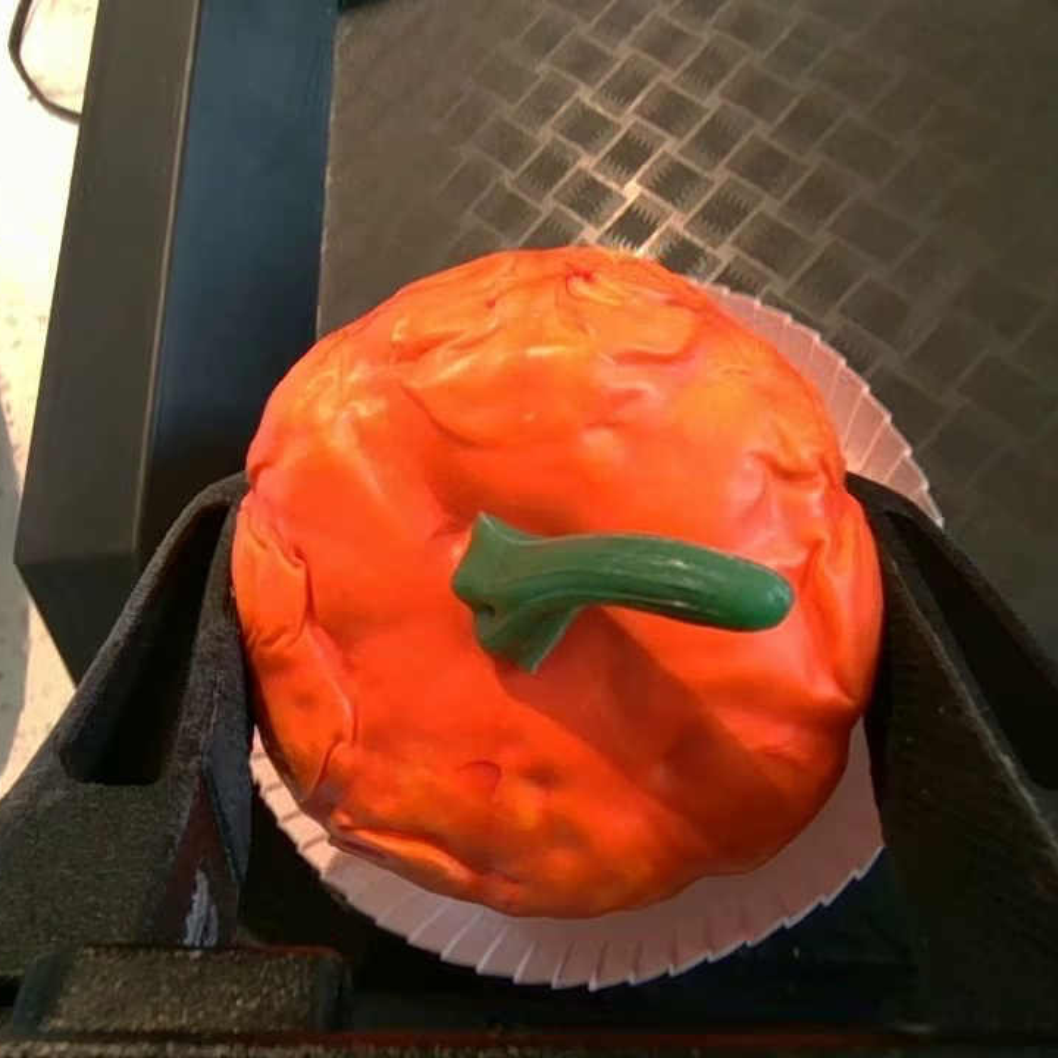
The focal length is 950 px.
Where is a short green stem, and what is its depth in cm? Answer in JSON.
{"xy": [526, 578], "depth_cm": 7.4}
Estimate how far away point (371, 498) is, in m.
0.082
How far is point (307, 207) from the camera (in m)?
0.185
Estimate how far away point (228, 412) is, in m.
0.163
